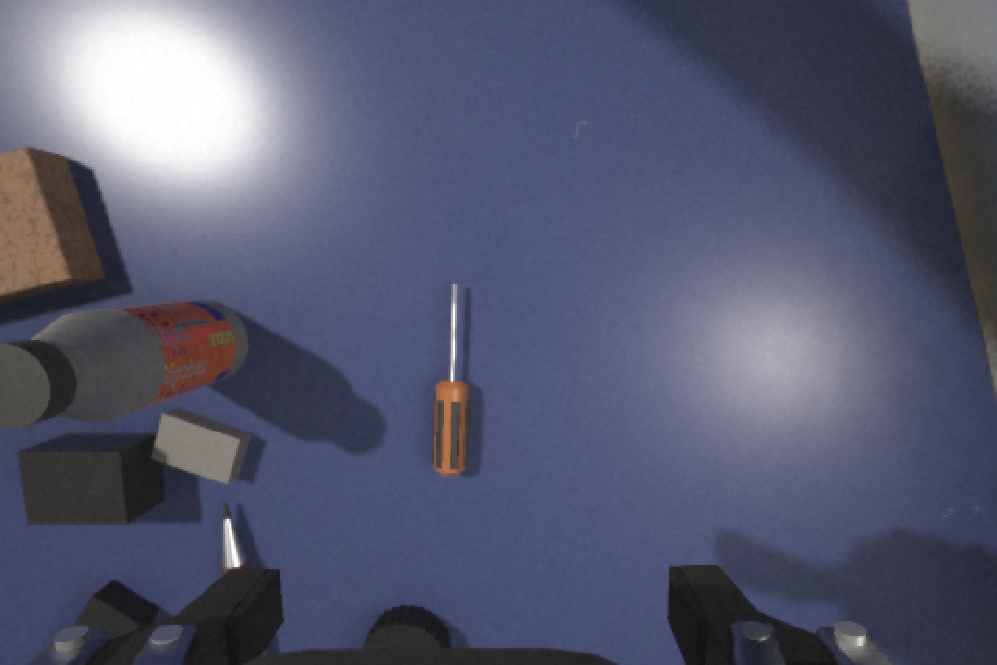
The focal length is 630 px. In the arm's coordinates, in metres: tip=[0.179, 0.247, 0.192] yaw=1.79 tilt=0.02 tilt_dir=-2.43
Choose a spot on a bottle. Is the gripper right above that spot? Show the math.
Bottle: pixel (106, 362)
Going straight down, the gripper lands at: (509, 383)
Gap right in the picture ≈ -0.153 m
Gap up in the picture ≈ 0.030 m
Picture right, in the arm's axes = (cos(yaw), sin(yaw)) = (cos(1.79), sin(1.79)) = (-0.217, 0.976)
Picture up, in the arm's axes = (-sin(yaw), cos(yaw)) = (-0.976, -0.217)
Move = gap right × picture right + gap up × picture up = -0.153 × (-0.217, 0.976) + 0.030 × (-0.976, -0.217) = (0.004, -0.156) m
Target = tip + move = (0.179, 0.247) + (0.004, -0.156) = (0.183, 0.091) m
Distance to move = √(0.004² + (-0.156)²) = 0.156 m
Lined up (within 0.02 m)? 0.156 ≥ 0.02, so no
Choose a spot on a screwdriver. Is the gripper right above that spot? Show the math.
Screwdriver: pixel (450, 414)
Going straight down, the gripper lands at: (509, 383)
Gap right in the picture ≈ -0.032 m
Gap up in the picture ≈ -0.013 m
Picture right, in the arm's axes = (cos(yaw), sin(yaw)) = (cos(1.79), sin(1.79)) = (-0.217, 0.976)
Picture up, in the arm's axes = (-sin(yaw), cos(yaw)) = (-0.976, -0.217)
Move = gap right × picture right + gap up × picture up = -0.032 × (-0.217, 0.976) + (-0.013) × (-0.976, -0.217) = (0.020, -0.028) m
Target = tip + move = (0.179, 0.247) + (0.020, -0.028) = (0.199, 0.219) m
Distance to move = √(0.020² + (-0.028)²) = 0.034 m
Lined up (within 0.02 m)? 0.034 ≥ 0.02, so no
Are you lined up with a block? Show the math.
Block: pixel (200, 444)
Going straight down, the gripper lands at: (509, 383)
Gap right in the picture ≈ -0.171 m
Gap up in the picture ≈ -0.031 m
Picture right, in the arm's axes = (cos(yaw), sin(yaw)) = (cos(1.79), sin(1.79)) = (-0.217, 0.976)
Picture up, in the arm's axes = (-sin(yaw), cos(yaw)) = (-0.976, -0.217)
Move = gap right × picture right + gap up × picture up = -0.171 × (-0.217, 0.976) + (-0.031) × (-0.976, -0.217) = (0.067, -0.160) m
Target = tip + move = (0.179, 0.247) + (0.067, -0.160) = (0.246, 0.087) m
Distance to move = √(0.067² + (-0.160)²) = 0.173 m
Lined up (within 0.02 m)? 0.173 ≥ 0.02, so no
